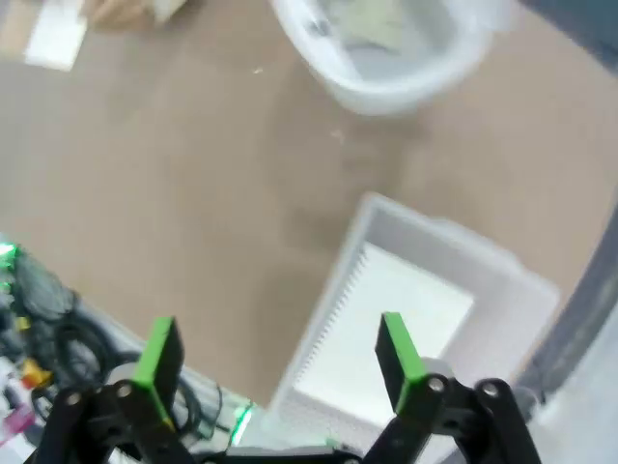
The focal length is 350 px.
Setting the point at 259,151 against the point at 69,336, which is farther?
the point at 69,336

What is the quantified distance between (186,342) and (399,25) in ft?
1.490

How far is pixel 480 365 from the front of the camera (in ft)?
1.127

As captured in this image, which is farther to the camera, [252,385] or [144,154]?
[252,385]

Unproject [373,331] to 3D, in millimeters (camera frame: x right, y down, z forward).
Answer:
(73, 105, 390)

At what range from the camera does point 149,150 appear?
1.252 feet

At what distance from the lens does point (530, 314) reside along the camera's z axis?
299mm

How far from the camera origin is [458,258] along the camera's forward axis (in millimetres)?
357

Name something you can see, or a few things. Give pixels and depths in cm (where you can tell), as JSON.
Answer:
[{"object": "white basket", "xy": [521, 280]}, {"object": "white bin", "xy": [386, 92], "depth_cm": 21.2}]

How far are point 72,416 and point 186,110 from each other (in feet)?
1.176

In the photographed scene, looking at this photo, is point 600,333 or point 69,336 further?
point 600,333

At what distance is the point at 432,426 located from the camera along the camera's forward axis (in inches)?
3.08

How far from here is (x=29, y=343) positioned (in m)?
0.658

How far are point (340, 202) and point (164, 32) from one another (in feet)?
0.964

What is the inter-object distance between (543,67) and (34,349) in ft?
3.742

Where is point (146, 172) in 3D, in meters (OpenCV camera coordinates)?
(-0.198, -0.081, 0.388)

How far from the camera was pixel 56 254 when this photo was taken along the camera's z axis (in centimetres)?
44.4

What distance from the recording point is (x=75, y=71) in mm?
369
